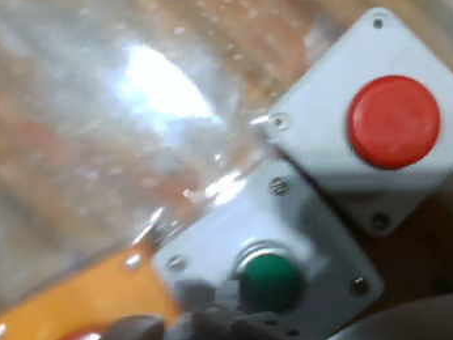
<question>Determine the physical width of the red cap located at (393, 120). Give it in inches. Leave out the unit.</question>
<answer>1.3</answer>
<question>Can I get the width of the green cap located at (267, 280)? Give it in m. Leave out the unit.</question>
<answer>0.025</answer>
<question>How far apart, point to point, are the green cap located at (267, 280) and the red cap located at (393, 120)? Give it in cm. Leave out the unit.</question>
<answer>7.8</answer>
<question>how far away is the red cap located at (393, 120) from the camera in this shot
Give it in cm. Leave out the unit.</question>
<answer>22.0</answer>
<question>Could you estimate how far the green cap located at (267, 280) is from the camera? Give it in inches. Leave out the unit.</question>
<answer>9.1</answer>
